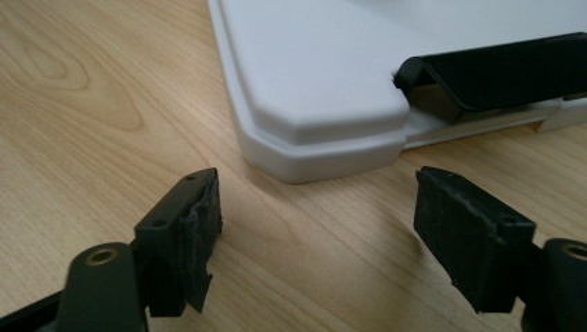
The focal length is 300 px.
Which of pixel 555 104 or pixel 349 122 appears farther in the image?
pixel 555 104

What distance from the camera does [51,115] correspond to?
0.409 feet

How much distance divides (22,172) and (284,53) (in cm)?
10.7

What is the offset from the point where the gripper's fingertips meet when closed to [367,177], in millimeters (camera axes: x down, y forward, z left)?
(-4, 6, -21)

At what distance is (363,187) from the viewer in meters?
0.12

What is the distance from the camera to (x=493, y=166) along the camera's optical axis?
0.12 metres

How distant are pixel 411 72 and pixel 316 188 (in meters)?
0.05

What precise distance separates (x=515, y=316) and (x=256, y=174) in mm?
92

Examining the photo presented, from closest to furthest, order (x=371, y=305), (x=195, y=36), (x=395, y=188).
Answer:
(x=371, y=305) → (x=395, y=188) → (x=195, y=36)

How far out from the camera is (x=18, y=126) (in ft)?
0.40

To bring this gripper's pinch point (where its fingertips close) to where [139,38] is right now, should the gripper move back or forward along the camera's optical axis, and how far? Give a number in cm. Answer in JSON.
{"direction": "forward", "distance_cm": 3.9}

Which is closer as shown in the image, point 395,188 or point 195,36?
point 395,188

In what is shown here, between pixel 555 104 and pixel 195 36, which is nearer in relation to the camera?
pixel 555 104

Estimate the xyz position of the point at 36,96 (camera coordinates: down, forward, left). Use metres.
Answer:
(-0.031, 0.129, 0.111)

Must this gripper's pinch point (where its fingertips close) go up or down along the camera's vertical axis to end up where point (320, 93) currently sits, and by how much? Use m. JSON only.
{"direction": "up", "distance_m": 0.033}

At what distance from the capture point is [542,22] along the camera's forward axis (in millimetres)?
128

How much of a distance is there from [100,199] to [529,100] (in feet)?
0.48

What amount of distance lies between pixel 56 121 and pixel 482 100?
6.21 inches

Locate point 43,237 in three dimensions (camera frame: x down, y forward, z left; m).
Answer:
(0.024, 0.100, 0.084)

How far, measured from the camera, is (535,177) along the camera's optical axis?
12.3 cm

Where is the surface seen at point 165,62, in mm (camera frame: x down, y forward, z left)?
(-50, 143, 61)

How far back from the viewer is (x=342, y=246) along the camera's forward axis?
105mm

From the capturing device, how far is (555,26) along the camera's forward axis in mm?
127

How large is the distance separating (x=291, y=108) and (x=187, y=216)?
4.8 cm

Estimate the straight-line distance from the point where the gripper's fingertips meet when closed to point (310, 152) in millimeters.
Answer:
17

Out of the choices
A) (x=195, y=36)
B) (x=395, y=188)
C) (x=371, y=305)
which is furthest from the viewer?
(x=195, y=36)

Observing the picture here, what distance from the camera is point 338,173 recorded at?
0.376ft
